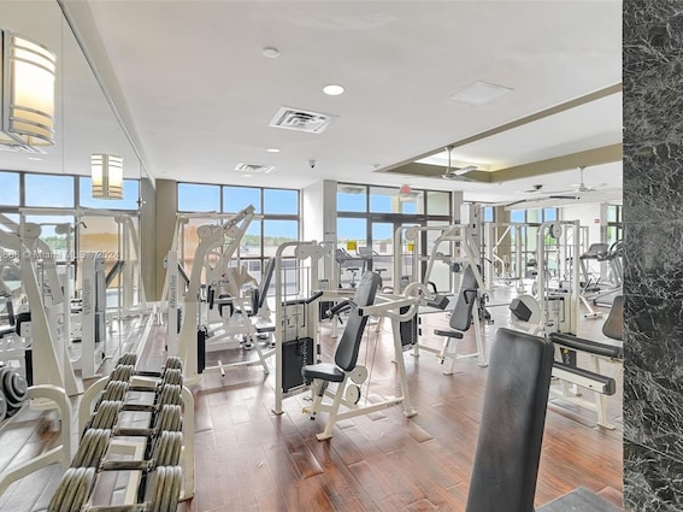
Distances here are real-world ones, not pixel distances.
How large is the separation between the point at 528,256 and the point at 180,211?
33.2ft

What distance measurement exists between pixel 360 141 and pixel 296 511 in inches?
165

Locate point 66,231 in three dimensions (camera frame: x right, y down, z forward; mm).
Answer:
(-1810, -159, 2534)

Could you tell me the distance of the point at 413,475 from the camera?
2178 millimetres

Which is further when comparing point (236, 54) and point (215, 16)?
point (236, 54)

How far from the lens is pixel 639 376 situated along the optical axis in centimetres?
166

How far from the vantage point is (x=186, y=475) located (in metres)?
2.02

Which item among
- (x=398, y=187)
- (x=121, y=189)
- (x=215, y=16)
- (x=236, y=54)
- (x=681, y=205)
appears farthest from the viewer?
(x=398, y=187)

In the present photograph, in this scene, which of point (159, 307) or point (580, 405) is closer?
point (580, 405)

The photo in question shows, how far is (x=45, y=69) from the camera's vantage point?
184 centimetres

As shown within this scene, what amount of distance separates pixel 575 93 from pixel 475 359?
290cm

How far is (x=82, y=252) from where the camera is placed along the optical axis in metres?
3.01

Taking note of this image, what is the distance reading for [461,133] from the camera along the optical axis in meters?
4.52

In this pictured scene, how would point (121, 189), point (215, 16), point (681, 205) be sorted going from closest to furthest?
point (681, 205) < point (215, 16) < point (121, 189)

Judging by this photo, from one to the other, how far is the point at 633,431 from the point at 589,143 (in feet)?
16.8

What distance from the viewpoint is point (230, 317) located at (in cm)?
481

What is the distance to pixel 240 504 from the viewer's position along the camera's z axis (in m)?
1.95

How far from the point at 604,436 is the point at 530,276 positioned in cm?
810

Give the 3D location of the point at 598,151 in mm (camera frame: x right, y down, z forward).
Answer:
(3963, -1617, 5720)

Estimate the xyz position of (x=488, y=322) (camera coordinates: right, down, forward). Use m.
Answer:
(2.39, 1.07, 6.06)

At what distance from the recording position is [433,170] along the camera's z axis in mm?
7406

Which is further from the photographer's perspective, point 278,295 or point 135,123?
point 135,123

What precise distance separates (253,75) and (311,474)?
2861mm
